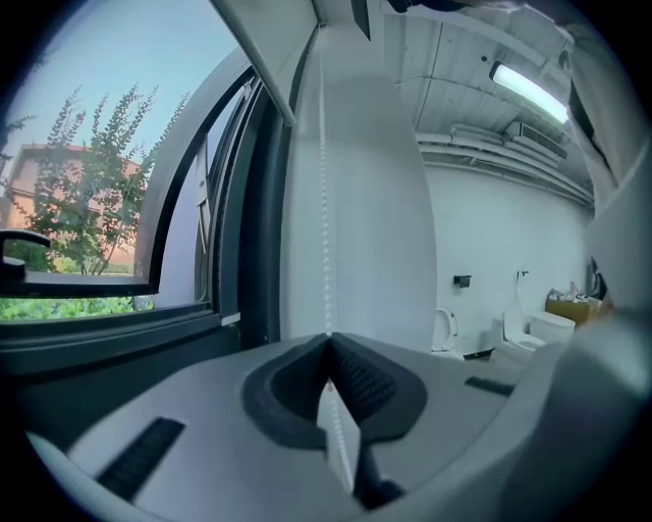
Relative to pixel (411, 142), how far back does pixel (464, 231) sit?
130.3 cm
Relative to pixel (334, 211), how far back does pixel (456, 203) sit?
131.4 cm
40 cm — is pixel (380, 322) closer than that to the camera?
yes
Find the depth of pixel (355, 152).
21.7 cm
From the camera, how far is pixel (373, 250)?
20.3 cm
